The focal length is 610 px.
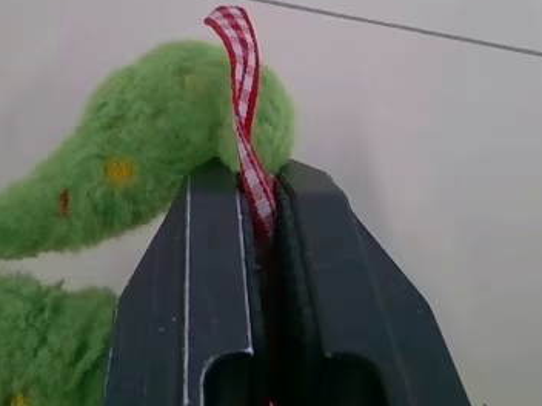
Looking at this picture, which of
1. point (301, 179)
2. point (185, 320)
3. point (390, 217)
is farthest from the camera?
point (390, 217)

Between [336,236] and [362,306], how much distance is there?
10 mm

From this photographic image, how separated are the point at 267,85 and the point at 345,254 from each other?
3.3 cm

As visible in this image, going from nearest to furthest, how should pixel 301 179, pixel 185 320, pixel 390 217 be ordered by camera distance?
pixel 185 320 → pixel 301 179 → pixel 390 217

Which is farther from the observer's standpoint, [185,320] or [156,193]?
[156,193]

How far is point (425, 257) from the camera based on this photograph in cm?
16.5

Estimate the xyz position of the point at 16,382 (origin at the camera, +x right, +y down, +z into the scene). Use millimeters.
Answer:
(-35, 25, 81)

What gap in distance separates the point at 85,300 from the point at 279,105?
0.139ft

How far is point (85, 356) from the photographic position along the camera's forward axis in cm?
8.4

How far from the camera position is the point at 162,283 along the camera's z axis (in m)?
0.069

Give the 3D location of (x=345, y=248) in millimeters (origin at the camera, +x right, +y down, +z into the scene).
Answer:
(8, 5, 72)

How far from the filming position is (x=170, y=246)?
7.4 centimetres

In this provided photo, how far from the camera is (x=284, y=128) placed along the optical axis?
92 mm

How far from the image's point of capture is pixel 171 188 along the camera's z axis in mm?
98

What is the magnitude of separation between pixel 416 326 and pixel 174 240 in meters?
0.029

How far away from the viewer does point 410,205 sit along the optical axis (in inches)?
6.85

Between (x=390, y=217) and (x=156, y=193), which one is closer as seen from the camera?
(x=156, y=193)

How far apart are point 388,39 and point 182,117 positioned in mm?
140

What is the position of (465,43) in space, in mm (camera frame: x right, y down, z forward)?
(68, -56, 220)

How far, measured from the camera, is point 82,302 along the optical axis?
0.092 meters

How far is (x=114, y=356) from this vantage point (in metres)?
0.061

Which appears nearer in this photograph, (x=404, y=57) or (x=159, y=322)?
(x=159, y=322)

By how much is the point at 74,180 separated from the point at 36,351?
0.096 ft
